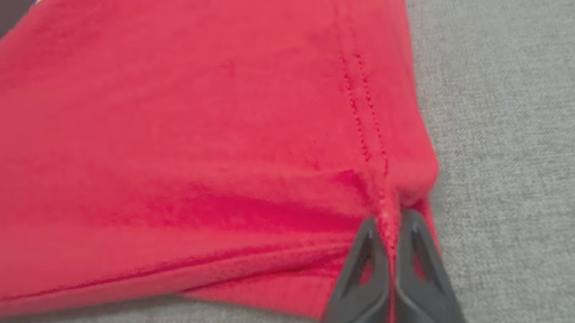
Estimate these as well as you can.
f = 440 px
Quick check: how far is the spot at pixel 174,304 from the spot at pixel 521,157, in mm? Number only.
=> 98
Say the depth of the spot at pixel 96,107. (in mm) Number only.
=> 156
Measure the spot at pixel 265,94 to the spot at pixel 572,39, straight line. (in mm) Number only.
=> 101
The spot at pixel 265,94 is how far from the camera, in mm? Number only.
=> 144
